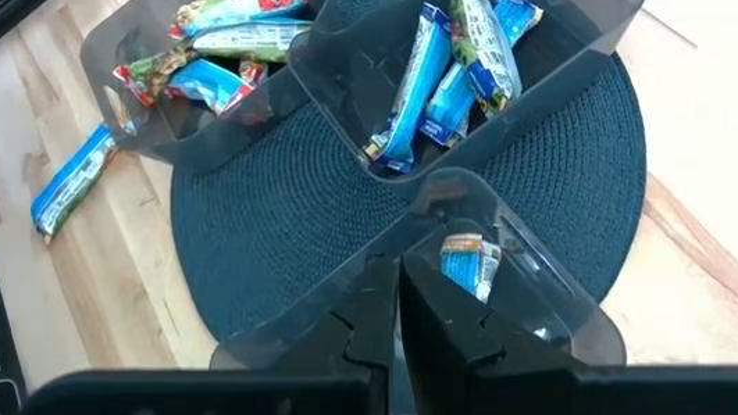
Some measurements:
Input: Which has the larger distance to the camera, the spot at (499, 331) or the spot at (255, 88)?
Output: The spot at (255, 88).
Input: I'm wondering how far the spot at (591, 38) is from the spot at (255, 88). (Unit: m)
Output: 0.256 meters.
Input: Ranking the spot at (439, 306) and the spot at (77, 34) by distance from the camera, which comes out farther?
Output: The spot at (77, 34).
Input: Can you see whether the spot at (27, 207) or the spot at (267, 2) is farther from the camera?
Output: The spot at (27, 207).
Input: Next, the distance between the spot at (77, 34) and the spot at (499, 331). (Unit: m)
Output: 0.597 meters.
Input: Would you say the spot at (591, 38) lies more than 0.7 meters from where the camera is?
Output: No.
